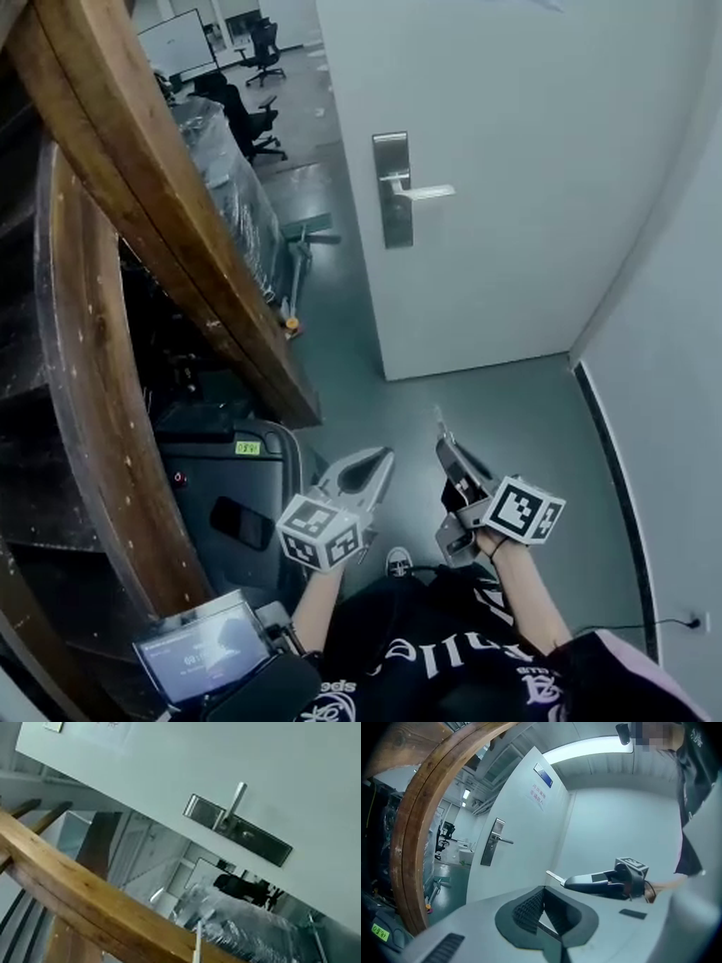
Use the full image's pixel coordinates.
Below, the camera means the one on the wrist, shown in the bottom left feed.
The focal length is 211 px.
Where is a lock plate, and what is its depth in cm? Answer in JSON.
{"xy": [238, 831], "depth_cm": 62.6}
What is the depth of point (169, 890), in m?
5.258
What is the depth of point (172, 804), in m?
0.653
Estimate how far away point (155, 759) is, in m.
0.621
